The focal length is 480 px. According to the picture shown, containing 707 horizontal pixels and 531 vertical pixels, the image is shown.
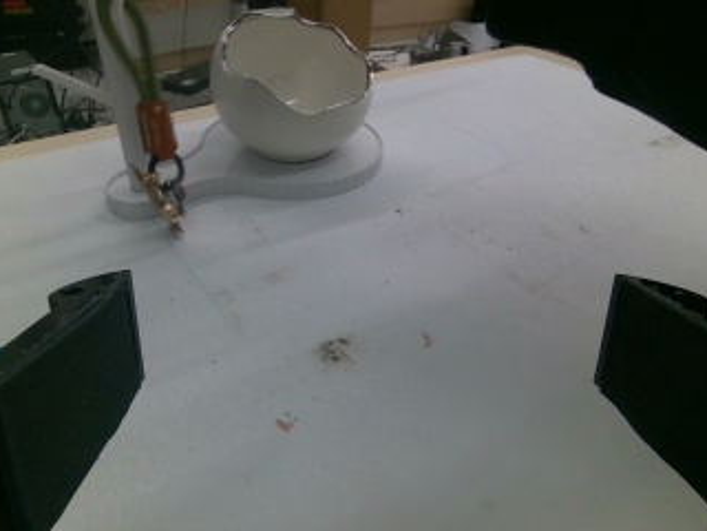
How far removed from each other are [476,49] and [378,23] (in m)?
0.97

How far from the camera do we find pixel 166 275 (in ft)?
1.01

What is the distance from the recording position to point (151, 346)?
263 mm

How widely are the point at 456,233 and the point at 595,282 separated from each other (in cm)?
10.1

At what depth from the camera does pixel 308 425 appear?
23.4cm

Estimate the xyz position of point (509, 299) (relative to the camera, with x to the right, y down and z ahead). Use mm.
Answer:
(101, 22, 319)

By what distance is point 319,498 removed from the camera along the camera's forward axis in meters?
0.21

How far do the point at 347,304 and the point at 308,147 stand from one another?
5.88 inches

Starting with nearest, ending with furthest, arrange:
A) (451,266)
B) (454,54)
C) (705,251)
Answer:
1. (451,266)
2. (705,251)
3. (454,54)

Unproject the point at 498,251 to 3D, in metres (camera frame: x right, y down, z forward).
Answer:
(0.106, -0.011, 0.361)

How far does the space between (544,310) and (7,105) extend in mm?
1711

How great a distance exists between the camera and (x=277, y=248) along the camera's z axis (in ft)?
1.12

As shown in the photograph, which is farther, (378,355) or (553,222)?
(553,222)

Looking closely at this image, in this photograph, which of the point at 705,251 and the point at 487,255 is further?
the point at 705,251

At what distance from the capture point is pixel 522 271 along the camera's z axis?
13.55 inches

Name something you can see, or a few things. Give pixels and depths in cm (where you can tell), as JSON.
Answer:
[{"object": "keyring", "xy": [164, 184]}, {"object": "white post", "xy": [115, 100], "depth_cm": 31.7}, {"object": "egg-shaped bowl", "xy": [292, 85], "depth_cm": 44.2}]

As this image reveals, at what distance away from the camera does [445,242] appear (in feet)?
1.19

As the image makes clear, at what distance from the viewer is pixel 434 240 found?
36.6 centimetres
